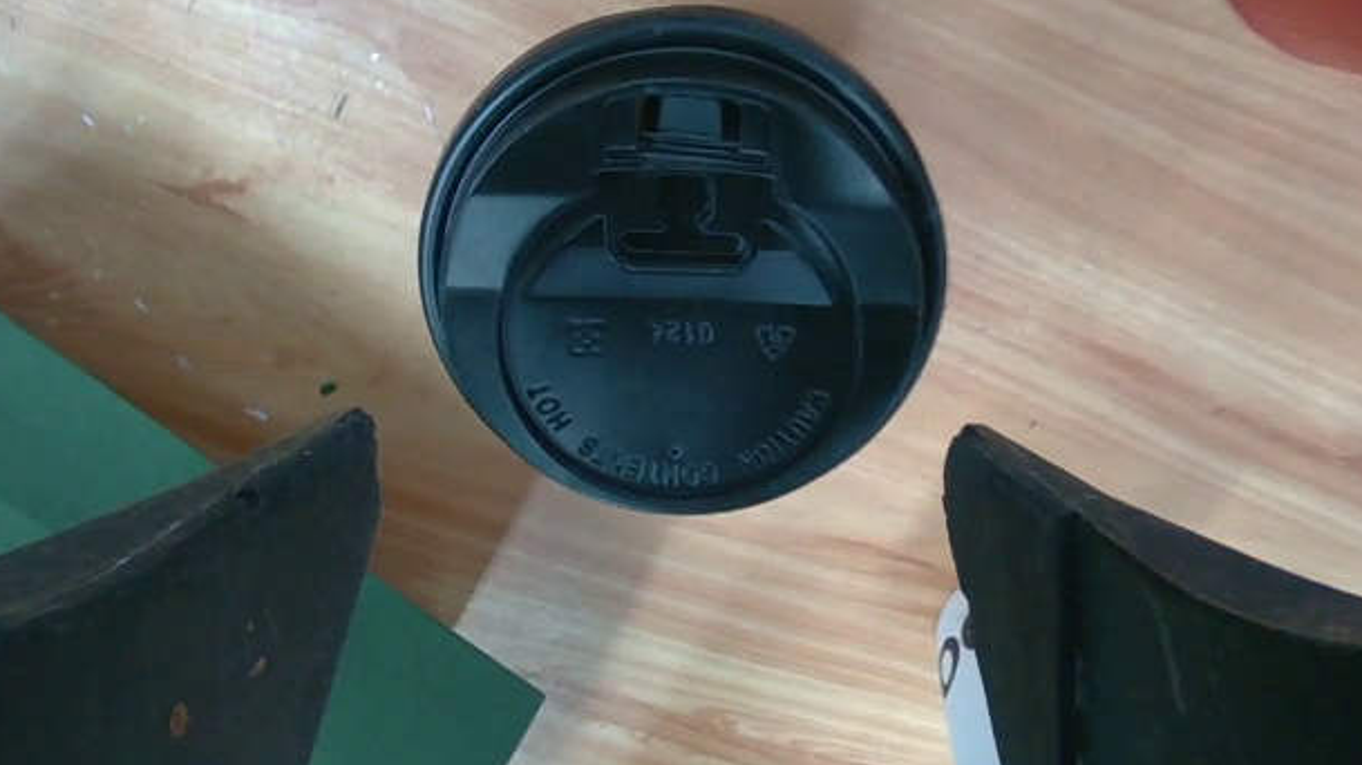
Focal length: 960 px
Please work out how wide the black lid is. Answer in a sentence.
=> To grasp the black lid, the gripper must open about 8.3 centimeters.
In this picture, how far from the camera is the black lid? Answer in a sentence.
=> The black lid sits 14.4 centimeters from the camera.
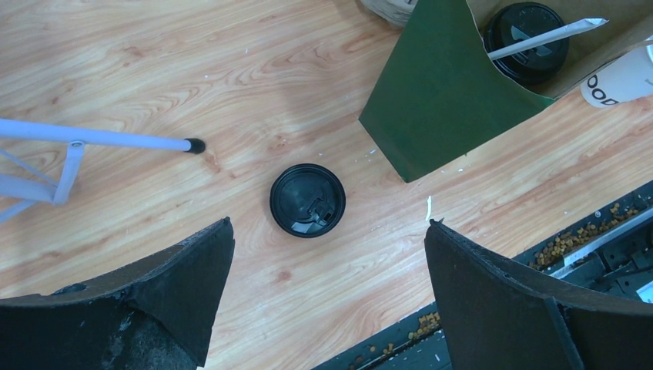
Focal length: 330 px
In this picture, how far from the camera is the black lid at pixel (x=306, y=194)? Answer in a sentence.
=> The black lid at pixel (x=306, y=194) sits 41.6 centimeters from the camera.
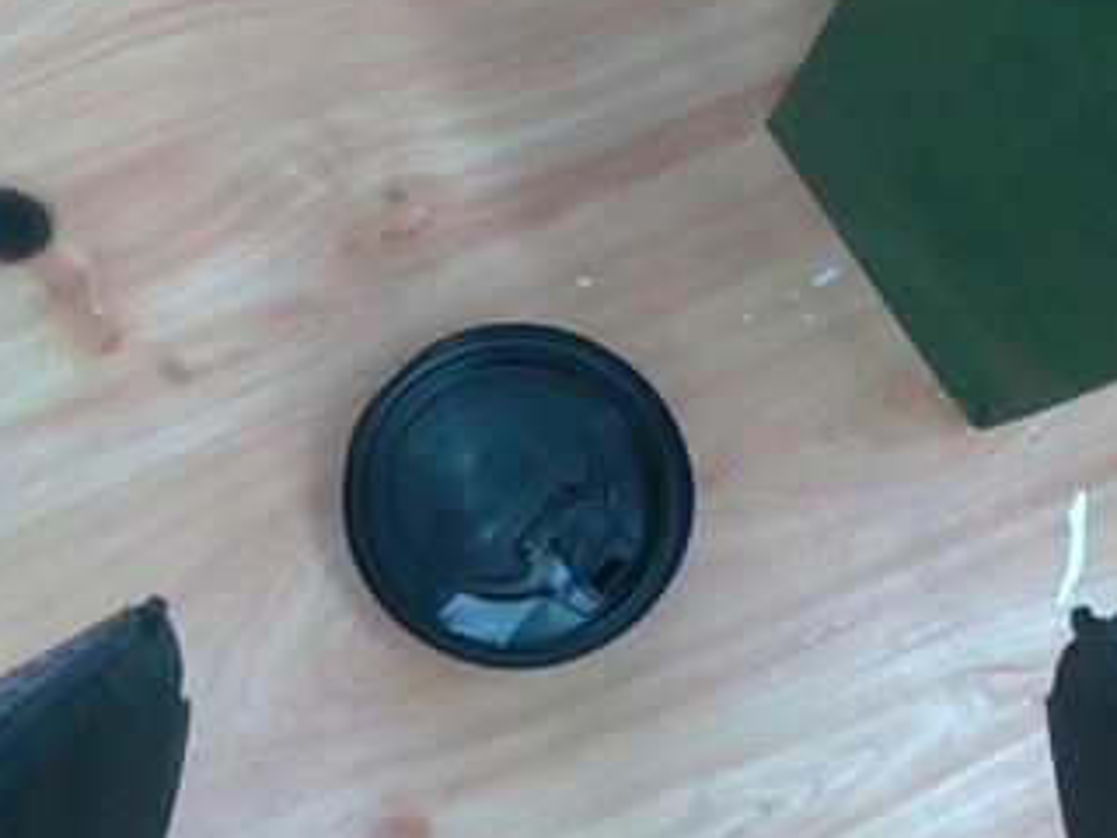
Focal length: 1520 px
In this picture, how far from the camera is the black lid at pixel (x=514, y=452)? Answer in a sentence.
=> The black lid at pixel (x=514, y=452) sits 40.8 centimeters from the camera.
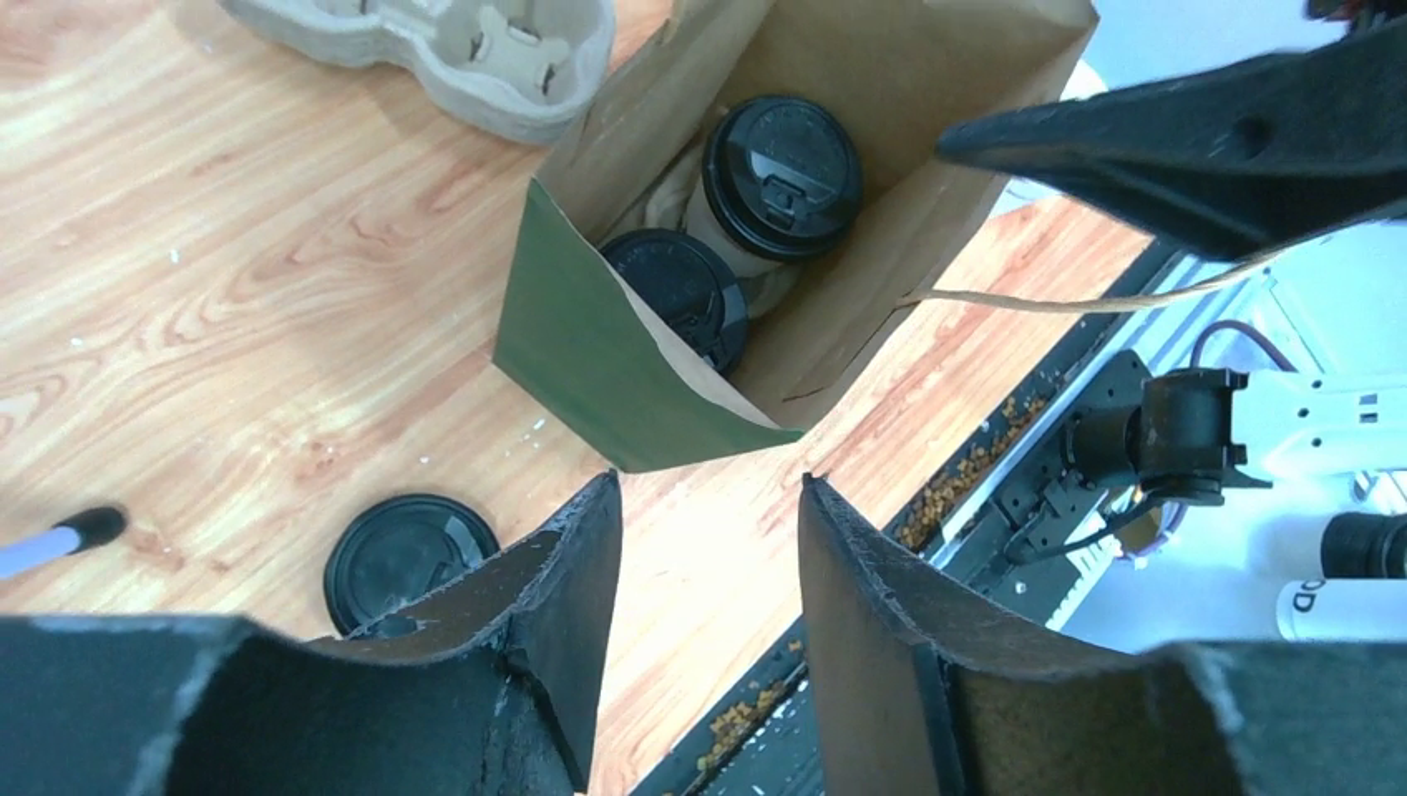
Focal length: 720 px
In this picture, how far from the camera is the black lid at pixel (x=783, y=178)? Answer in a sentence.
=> The black lid at pixel (x=783, y=178) sits 37.1 centimeters from the camera.
